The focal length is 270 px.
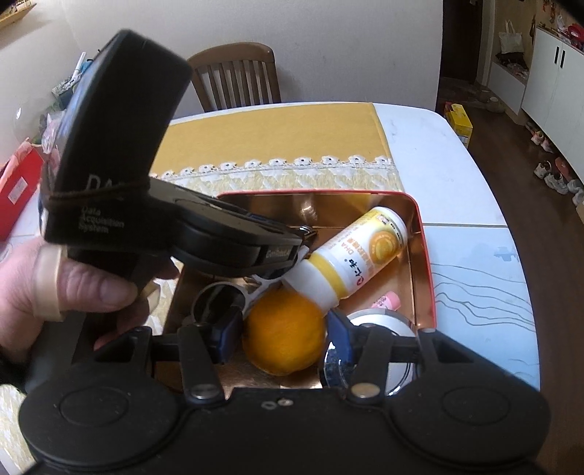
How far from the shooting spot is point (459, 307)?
20.4cm

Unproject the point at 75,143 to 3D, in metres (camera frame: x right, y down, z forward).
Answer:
(-0.069, -0.034, 0.063)

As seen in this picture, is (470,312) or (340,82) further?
(340,82)

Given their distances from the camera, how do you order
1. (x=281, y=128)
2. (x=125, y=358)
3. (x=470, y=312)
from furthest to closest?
(x=281, y=128), (x=470, y=312), (x=125, y=358)

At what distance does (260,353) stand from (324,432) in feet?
0.307

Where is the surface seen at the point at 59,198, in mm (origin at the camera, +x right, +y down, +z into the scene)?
(-77, -17, 67)

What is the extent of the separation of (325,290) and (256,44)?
0.934 m

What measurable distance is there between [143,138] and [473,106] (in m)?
2.608

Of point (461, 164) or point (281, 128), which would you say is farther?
point (281, 128)

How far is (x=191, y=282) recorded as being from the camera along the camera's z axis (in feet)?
0.672

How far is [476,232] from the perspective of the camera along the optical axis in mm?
243

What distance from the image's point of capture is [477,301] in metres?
0.203

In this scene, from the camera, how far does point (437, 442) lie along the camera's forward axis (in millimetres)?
36

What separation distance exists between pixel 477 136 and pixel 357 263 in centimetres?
199.4

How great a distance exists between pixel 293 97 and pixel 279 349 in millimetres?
1157

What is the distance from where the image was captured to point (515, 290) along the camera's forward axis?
197 millimetres

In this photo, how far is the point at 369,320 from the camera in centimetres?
16.7

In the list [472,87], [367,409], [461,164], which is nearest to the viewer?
[367,409]

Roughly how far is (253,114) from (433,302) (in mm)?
425

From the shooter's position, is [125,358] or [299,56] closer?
[125,358]

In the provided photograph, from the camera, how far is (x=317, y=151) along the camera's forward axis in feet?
1.141

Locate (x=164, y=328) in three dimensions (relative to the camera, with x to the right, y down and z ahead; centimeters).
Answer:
(-8.6, 5.6, 17.3)

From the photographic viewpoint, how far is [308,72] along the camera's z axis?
3.096 ft
